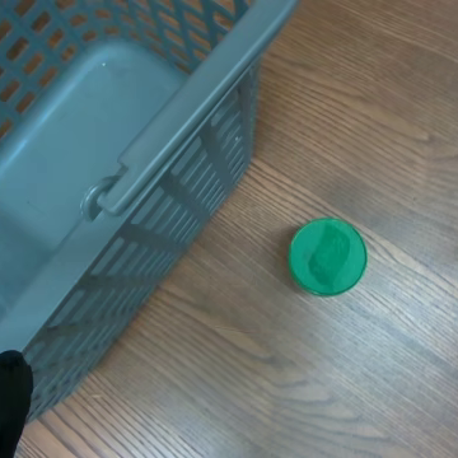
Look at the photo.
Tell me the distance between the camera and the green-lidded jar. Answer: 34.8 centimeters
The green-lidded jar at (328, 248) to the basket at (48, 121), how far? Answer: 32.9 centimeters
Planning a pinch grasp: is the green-lidded jar narrower than the 3 centimeters finger gap? Answer: no
